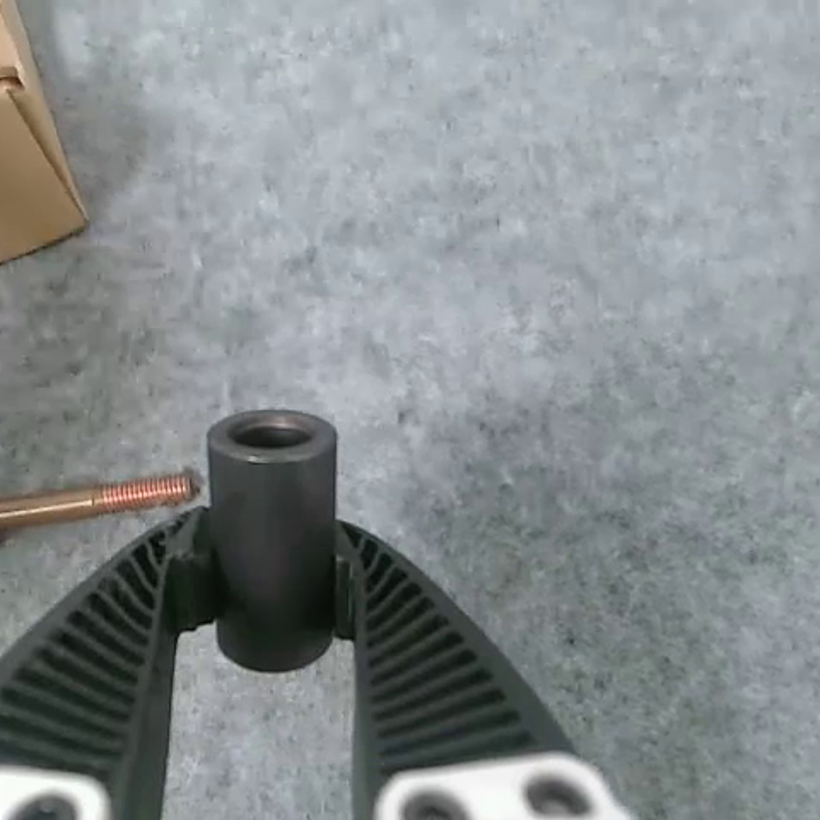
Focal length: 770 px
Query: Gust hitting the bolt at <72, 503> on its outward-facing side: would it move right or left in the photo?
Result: Right
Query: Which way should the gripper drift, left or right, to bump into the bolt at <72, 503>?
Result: Left
